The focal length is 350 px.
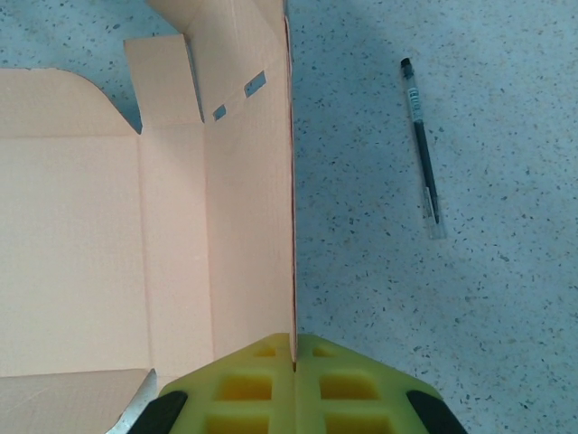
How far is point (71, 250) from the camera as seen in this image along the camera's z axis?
0.675 ft

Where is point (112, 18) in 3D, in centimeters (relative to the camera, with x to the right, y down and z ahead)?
(-13.1, -14.9, 25.8)

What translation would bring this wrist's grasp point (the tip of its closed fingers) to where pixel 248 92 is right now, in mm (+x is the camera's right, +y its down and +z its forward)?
(-17, -83, 40)

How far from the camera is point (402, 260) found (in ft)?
0.827

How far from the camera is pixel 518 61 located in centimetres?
29.8

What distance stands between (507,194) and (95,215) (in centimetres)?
29.1

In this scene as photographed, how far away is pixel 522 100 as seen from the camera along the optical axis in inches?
11.45

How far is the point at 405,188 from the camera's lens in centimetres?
26.3

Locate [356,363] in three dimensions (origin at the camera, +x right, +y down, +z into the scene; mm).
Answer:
(14, 30, 73)

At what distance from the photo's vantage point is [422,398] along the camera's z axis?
6.1 centimetres

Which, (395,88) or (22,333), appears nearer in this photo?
(22,333)

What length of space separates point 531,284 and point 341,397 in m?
0.254

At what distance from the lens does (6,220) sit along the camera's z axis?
0.667 ft

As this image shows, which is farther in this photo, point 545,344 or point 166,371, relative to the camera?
point 545,344

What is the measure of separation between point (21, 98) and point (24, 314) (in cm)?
12.2

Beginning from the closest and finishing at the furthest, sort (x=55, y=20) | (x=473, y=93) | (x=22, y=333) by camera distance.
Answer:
(x=22, y=333) < (x=55, y=20) < (x=473, y=93)

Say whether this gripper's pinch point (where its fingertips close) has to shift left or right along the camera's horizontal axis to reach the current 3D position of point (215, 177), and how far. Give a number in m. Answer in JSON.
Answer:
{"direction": "left", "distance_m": 0.040}

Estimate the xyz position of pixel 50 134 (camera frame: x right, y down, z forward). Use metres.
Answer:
(-0.138, -0.050, 0.201)

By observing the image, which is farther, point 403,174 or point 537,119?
point 537,119

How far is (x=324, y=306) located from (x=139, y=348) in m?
0.118

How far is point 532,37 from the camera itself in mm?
304

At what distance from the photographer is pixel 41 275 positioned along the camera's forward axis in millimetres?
204

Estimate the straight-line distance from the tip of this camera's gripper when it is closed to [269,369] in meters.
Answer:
0.022

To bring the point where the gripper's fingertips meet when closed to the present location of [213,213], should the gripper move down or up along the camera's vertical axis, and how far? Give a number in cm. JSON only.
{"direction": "up", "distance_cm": 3.8}

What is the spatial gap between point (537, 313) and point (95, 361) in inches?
11.87

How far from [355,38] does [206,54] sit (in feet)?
0.512

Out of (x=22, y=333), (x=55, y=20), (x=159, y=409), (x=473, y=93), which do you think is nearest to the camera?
(x=159, y=409)
